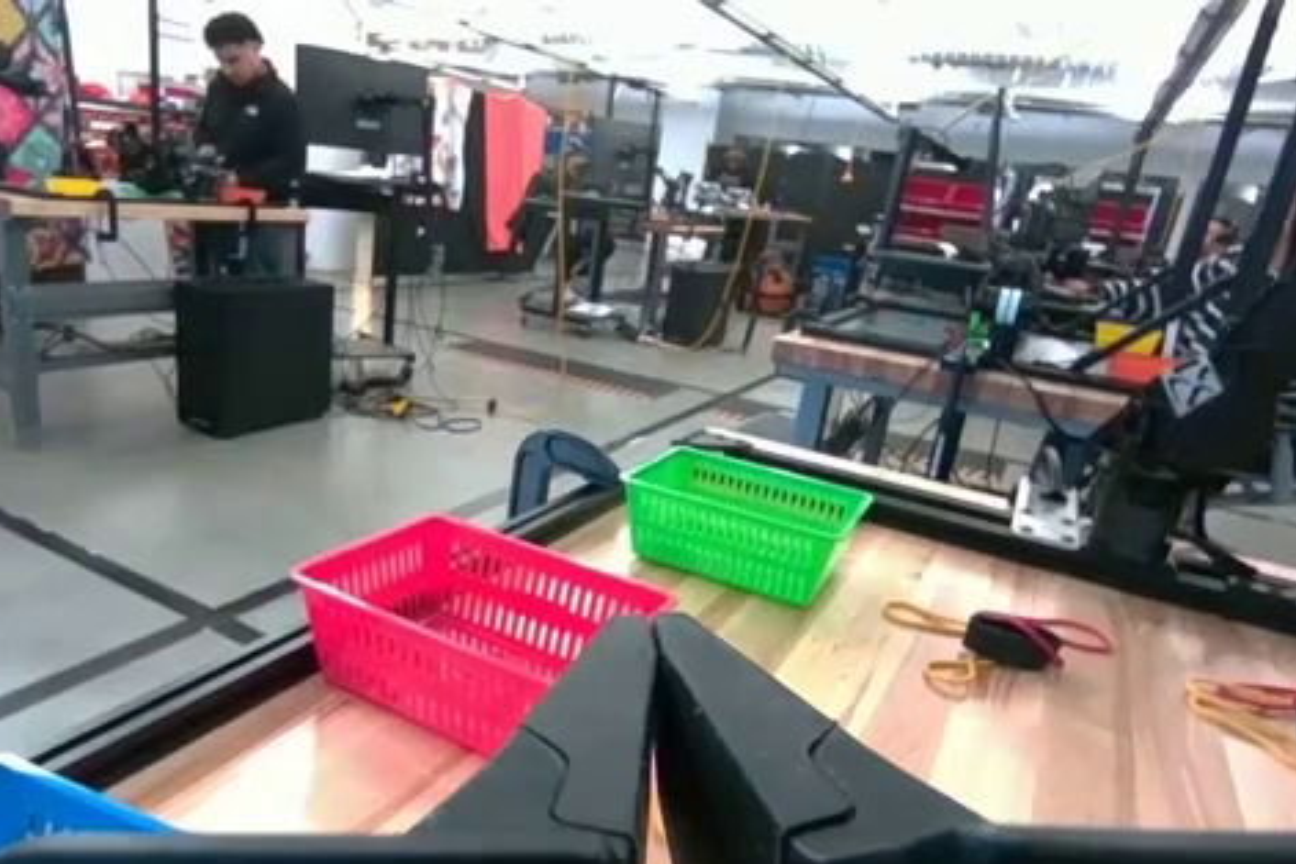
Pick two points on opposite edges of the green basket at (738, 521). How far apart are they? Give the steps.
Actual span ~ 14.2 cm
Opposite edges: (627, 492), (839, 551)
Apparent span = sqrt((839 - 627)**2 + (551 - 492)**2) = 220 px
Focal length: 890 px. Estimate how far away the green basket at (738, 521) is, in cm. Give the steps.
Distance = focal length * actual span / apparent span = 890 * 14.2 / 220 = 57.4 cm
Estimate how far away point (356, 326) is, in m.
4.857
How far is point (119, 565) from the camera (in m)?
2.381
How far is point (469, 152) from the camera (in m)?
5.070
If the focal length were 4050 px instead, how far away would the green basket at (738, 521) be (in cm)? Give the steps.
Distance = focal length * actual span / apparent span = 4050 * 14.2 / 220 = 261.4 cm
